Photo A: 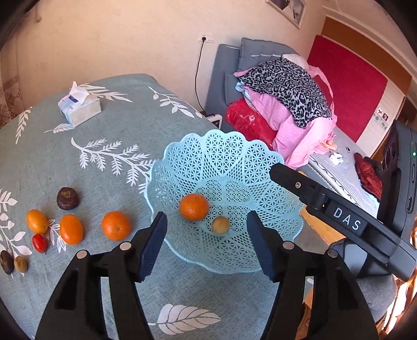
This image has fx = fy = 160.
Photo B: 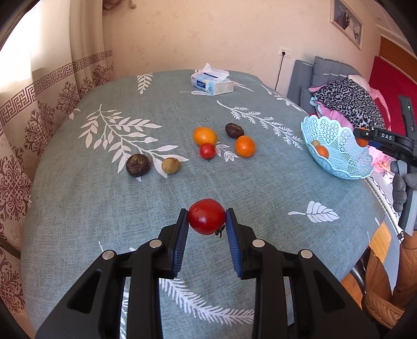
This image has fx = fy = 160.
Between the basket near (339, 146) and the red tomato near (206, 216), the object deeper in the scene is the basket.
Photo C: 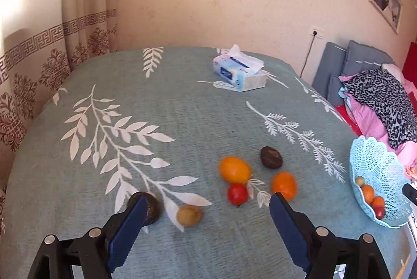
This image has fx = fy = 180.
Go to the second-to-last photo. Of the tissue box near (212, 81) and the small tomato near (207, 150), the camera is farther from the tissue box.
